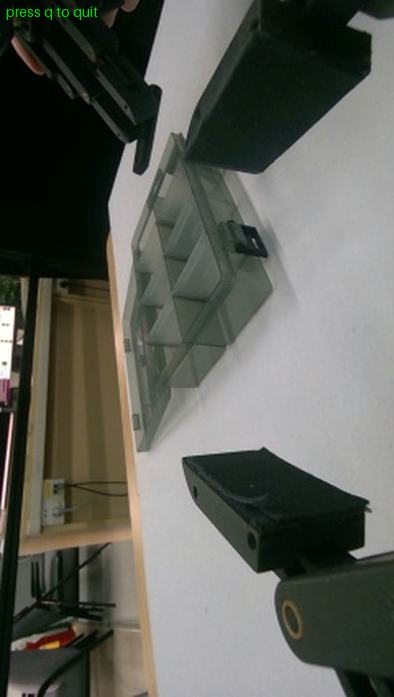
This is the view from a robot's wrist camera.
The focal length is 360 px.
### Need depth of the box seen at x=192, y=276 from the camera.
About 27.4 centimetres

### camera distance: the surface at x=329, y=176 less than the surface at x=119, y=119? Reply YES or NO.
YES

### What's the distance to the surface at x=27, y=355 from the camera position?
About 115.0 centimetres

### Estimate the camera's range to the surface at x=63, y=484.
About 146.6 centimetres

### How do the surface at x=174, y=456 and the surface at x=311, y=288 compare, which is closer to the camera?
The surface at x=311, y=288

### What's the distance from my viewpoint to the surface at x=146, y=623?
About 46.2 centimetres

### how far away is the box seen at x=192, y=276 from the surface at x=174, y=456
About 18.1 centimetres

